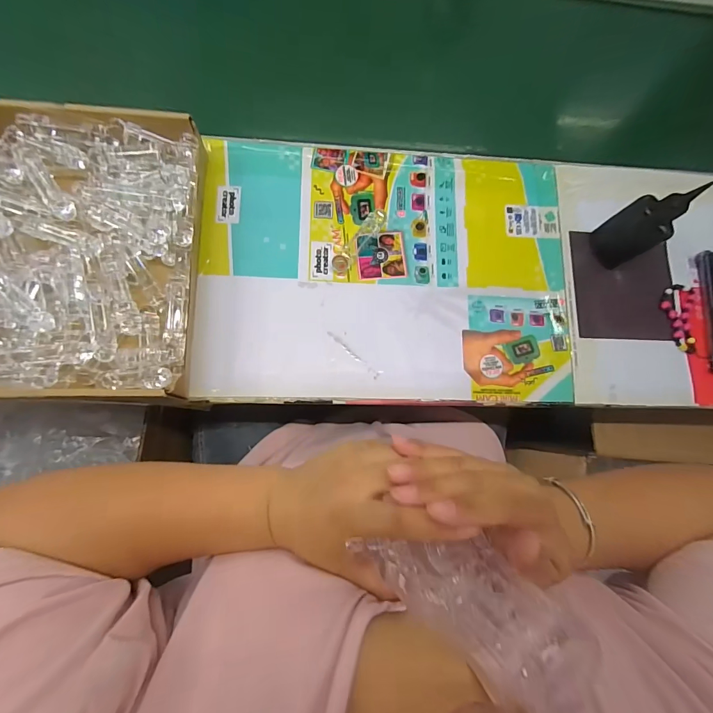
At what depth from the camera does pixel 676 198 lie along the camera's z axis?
1.268 ft

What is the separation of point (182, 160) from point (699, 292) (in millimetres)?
671

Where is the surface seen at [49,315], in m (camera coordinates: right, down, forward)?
(-0.308, -0.041, 0.372)

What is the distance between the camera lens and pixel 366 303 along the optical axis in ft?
1.496

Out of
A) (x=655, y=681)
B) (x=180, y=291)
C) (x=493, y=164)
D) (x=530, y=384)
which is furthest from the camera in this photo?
(x=493, y=164)

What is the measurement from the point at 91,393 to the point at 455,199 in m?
0.490

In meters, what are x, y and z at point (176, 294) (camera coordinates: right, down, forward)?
(-0.194, -0.067, 0.399)

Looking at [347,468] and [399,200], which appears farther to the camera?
[399,200]

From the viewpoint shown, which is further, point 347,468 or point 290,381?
point 290,381

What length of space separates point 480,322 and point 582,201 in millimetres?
222

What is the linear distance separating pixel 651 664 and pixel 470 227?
443 millimetres

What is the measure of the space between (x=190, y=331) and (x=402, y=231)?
28.9 centimetres

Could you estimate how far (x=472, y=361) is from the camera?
453mm

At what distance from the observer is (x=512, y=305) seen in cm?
47.4

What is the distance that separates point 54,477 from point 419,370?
1.148 ft

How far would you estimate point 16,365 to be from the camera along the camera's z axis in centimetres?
37.5

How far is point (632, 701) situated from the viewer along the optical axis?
0.609 feet

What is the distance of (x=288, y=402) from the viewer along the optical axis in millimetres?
431

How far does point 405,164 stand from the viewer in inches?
19.31

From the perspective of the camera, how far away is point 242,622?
0.221 metres

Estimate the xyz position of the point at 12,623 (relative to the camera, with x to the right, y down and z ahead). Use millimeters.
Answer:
(-180, 140, 194)

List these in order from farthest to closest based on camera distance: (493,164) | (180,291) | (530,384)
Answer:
(493,164) > (530,384) > (180,291)

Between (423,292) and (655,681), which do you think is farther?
(423,292)
